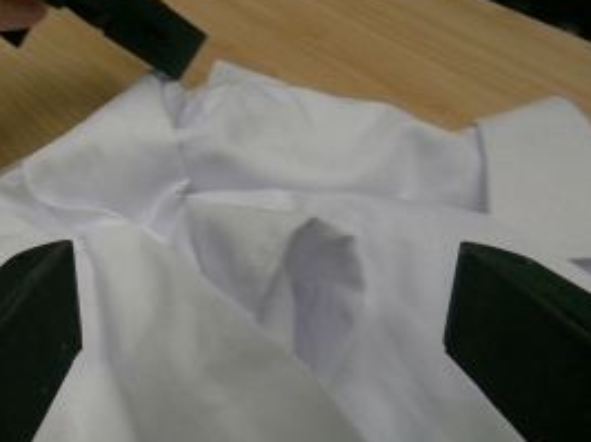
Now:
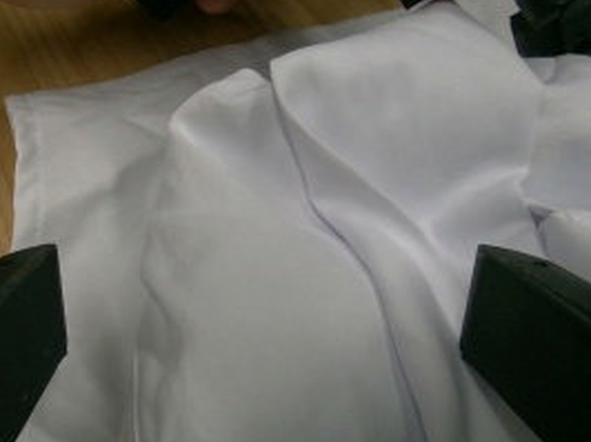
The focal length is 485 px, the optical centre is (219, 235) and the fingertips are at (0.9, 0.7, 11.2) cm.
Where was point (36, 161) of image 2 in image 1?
out of view
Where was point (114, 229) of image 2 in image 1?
out of view
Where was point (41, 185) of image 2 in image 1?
out of view
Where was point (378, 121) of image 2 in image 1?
[90, 179]
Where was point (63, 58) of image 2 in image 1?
out of view
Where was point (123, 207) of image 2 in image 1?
out of view
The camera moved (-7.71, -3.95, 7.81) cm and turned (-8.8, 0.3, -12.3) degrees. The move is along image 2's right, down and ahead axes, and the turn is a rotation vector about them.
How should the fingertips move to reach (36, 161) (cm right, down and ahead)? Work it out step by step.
Same point in image 1: out of view, so can't triangulate
Estimated depth ≈ 13.4 cm
Right of the camera = (x − centre x) × depth ÷ focal length = (36 − 219) × 13.4 ÷ 485 = -5.1 cm
Down from the camera = (y − centre y) × depth ÷ focal length = (161 − 235) × 13.4 ÷ 485 = -2.0 cm
From the fingertips = (right, down, depth) − fingertips = (-5.1, -2.0, 13.4) − (0.9, 0.7, 11.2) = (-6.0, -2.7, 2.2) cm
Between the fingers? no
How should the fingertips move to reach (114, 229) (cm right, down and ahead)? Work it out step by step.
Same point in image 1: out of view, so can't triangulate
Estimated depth ≈ 12.6 cm
Right of the camera = (x − centre x) × depth ÷ focal length = (114 − 219) × 12.6 ÷ 485 = -2.7 cm
Down from the camera = (y − centre y) × depth ÷ focal length = (229 − 235) × 12.6 ÷ 485 = -0.2 cm
From the fingertips = (right, down, depth) − fingertips = (-2.7, -0.2, 12.6) − (0.9, 0.7, 11.2) = (-3.6, -0.9, 1.4) cm
Between the fingers? no
